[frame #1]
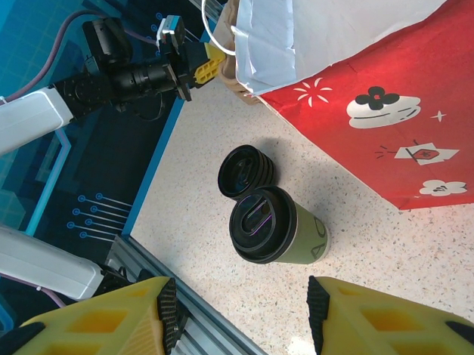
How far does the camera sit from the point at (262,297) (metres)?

0.427m

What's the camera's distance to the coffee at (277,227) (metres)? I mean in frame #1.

0.300m

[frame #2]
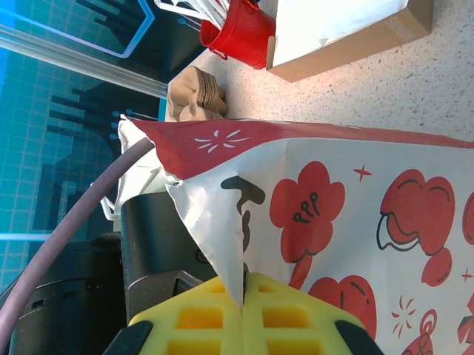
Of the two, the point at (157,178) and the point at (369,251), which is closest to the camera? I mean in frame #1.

the point at (369,251)

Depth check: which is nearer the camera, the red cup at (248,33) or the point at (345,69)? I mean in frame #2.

the point at (345,69)

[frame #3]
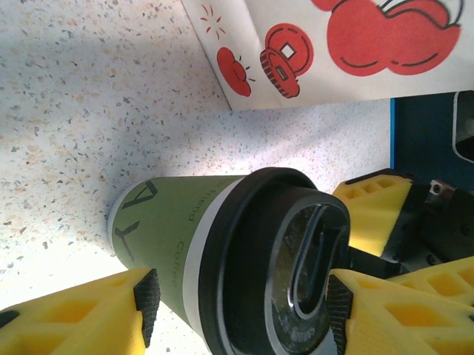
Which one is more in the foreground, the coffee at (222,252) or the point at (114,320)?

the point at (114,320)

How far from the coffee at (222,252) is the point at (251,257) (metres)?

0.010m

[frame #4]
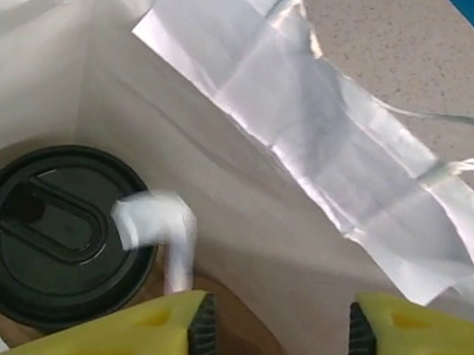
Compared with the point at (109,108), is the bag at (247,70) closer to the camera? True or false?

true

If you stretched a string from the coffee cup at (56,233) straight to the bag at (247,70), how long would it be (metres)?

0.129m

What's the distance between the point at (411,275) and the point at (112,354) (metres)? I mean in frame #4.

0.148m

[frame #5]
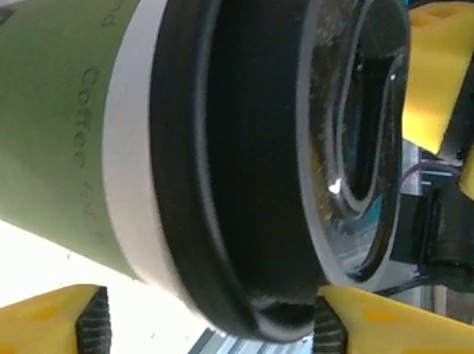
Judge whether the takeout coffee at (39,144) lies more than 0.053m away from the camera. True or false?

true

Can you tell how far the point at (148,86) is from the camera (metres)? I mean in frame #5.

0.088m

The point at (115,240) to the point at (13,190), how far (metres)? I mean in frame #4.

0.054m

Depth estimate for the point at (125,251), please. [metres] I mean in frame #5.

0.102m

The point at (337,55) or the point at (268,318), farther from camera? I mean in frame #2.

the point at (337,55)

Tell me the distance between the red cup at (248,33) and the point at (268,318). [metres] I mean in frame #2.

0.489m

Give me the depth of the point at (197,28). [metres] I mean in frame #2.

0.707m

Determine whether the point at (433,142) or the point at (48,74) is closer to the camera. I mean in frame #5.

the point at (48,74)

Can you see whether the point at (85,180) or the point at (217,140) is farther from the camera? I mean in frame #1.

the point at (85,180)

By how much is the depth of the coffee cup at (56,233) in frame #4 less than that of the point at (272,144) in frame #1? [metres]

0.258m

